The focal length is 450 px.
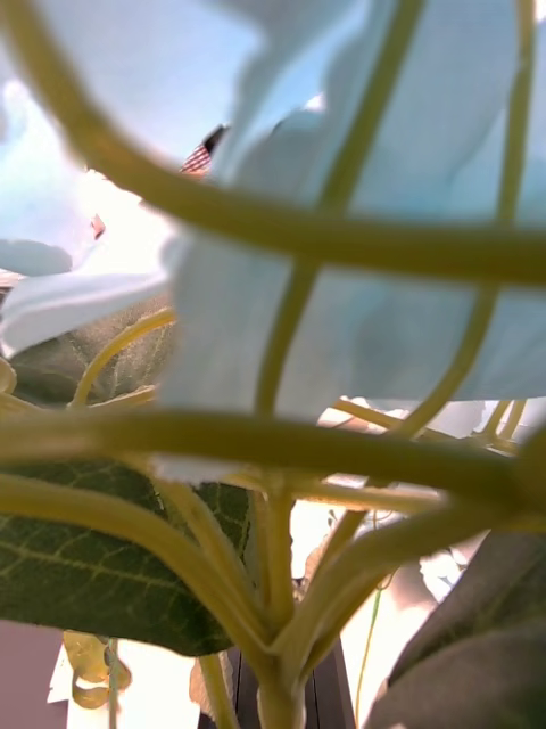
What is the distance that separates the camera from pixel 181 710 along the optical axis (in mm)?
423

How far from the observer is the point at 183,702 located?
16.86 inches

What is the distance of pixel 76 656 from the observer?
1.622 feet

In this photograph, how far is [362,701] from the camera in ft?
1.213

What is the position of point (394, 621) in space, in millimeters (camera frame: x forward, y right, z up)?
(402, 115, -232)

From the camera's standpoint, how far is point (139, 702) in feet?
1.464

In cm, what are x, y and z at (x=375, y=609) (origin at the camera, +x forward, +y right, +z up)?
(41.6, 10.2, -22.9)

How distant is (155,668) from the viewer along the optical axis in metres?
0.464

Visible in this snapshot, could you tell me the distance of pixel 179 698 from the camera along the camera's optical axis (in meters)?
0.432

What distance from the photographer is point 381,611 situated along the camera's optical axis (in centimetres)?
41.3

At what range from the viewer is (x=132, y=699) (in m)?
0.451
